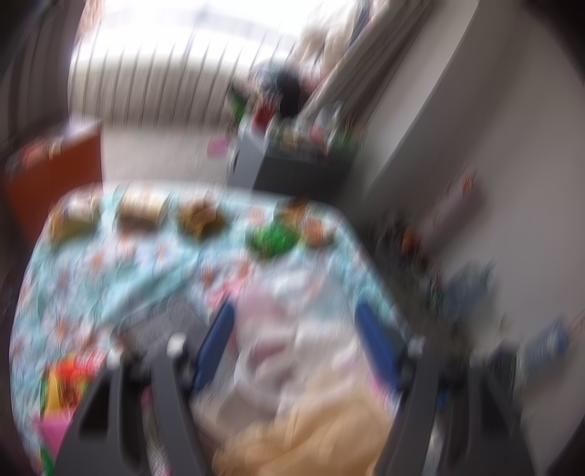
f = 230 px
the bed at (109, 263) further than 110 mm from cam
yes

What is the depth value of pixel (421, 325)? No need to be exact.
1093 mm

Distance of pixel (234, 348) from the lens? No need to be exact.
181 mm

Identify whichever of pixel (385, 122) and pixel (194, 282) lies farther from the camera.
pixel (385, 122)

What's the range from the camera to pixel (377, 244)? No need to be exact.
1382 mm

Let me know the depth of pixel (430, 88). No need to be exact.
787 mm

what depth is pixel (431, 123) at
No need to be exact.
978 mm

